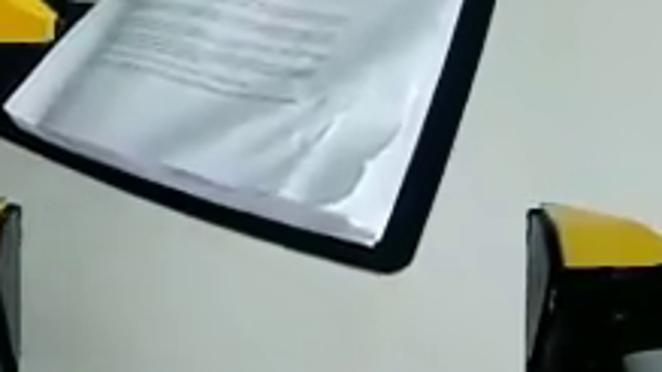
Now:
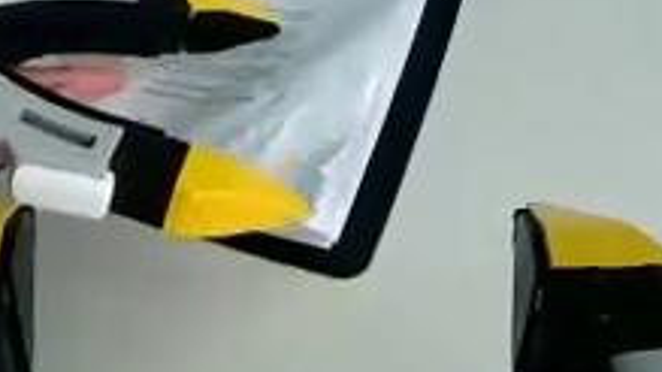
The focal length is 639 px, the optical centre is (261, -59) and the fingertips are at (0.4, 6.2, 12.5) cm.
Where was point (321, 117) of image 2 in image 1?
[363, 123]
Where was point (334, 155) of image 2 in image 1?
[375, 159]
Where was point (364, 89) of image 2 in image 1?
[403, 97]
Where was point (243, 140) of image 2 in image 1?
[288, 142]
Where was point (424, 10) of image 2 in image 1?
[457, 24]
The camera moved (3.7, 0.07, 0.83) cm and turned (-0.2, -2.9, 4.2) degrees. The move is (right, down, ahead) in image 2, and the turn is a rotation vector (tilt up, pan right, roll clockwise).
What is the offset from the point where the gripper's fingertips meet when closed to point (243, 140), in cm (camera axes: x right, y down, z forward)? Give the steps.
Same point in image 1: (288, 142)
Lens distortion: small
Without the rotation = (288, 142) rotated by (0.2, 2.9, -4.2) degrees = (335, 137)
Shift in x = 335 - 243 = 92 px
Pixels from centre = 335 - 261 = 74 px
Depth = (focal length * move right - pixels from centre * move ahead) / shift = (639 * 3.7 - 74 * 0.83) / 92 = (2364.3 - 61.42) / 92 = 2302.88 / 92 = 25.0 cm
Right of the camera: about -0.7 cm
Down from the camera: about 8.1 cm
From the fingertips = (right, down, depth) - fingertips = (-0.7, 8.1, 25.0) - (0.4, 6.2, 12.5) = (-1.1, 1.9, 12.5) cm
Between the fingers? no
